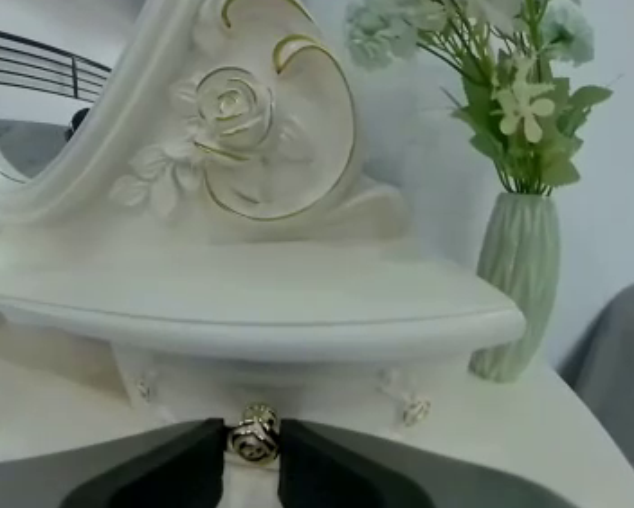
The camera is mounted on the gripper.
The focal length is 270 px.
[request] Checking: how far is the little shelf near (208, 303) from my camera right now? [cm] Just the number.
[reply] 9.3
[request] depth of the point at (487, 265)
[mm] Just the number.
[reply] 177
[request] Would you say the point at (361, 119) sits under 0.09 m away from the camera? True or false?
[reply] False.
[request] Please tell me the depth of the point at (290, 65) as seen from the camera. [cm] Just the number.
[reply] 17.5
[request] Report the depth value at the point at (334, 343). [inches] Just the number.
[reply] 3.1
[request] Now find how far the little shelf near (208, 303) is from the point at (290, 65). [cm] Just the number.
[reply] 17.4
